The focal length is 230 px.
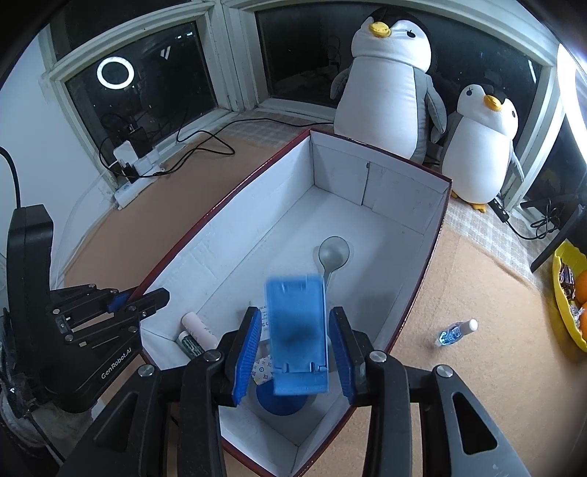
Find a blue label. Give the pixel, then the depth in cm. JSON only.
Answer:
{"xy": [455, 332], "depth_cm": 18.0}

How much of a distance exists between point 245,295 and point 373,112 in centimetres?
32.1

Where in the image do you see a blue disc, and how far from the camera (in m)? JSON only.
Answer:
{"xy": [280, 401], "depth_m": 0.182}

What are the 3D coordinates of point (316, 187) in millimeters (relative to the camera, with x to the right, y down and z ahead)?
(34, -104, 341)

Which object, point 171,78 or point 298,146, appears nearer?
point 298,146

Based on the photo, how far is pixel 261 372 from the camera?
0.620 feet

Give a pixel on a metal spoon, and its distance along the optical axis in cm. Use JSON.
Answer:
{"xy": [332, 252], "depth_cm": 26.0}

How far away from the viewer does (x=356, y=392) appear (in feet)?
0.21

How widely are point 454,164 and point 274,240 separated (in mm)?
307

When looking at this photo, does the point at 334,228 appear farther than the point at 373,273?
Yes

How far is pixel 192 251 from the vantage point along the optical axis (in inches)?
7.79

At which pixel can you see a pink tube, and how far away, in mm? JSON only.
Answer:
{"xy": [200, 328], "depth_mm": 222}

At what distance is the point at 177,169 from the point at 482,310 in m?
0.60

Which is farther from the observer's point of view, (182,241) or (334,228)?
(334,228)

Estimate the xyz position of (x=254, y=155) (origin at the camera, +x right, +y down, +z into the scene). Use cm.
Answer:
(-8.0, -19.5, 41.1)

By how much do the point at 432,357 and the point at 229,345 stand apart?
0.22m

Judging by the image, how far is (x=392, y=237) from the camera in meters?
0.28

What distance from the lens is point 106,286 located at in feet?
0.93

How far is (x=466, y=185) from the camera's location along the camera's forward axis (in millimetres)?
273

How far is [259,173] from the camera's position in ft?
0.74

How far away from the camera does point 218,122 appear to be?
0.53 metres
